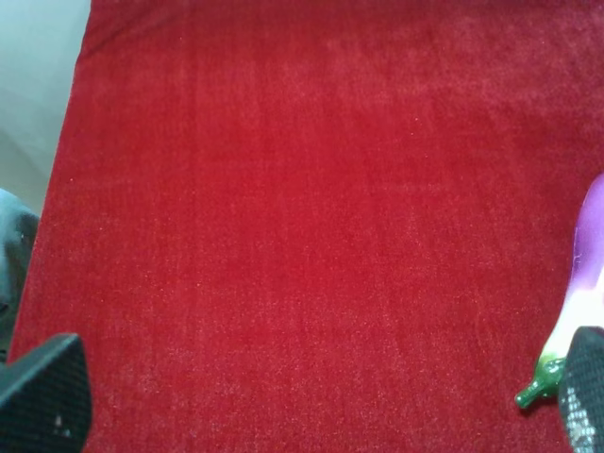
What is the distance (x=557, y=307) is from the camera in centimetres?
39.4

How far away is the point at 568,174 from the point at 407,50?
185 millimetres

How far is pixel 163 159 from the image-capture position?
477 millimetres

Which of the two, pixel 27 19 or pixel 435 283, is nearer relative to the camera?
pixel 435 283

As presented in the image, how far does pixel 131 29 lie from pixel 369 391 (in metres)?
0.414

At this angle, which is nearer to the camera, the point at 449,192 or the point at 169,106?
the point at 449,192

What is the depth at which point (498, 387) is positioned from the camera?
367mm

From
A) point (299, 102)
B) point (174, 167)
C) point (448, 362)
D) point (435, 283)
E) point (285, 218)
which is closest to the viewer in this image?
point (448, 362)

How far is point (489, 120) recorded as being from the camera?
1.600 feet

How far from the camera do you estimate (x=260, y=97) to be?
0.512 metres

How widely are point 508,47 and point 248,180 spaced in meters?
0.276

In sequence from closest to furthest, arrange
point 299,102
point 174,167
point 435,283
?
point 435,283
point 174,167
point 299,102

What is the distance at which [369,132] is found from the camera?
0.485 metres

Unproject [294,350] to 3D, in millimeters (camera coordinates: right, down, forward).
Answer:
(-4, 85, 383)

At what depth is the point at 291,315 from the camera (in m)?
0.397

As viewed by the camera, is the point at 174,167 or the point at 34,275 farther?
the point at 174,167

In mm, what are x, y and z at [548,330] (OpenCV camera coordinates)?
(165, 71, 385)

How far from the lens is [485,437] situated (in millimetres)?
350

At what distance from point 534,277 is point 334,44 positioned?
11.12 inches

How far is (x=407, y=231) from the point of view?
0.431 meters

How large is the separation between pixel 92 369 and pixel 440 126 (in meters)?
0.327

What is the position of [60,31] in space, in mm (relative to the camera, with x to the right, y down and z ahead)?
(-285, -228, 688)

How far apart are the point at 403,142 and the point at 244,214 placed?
0.146m
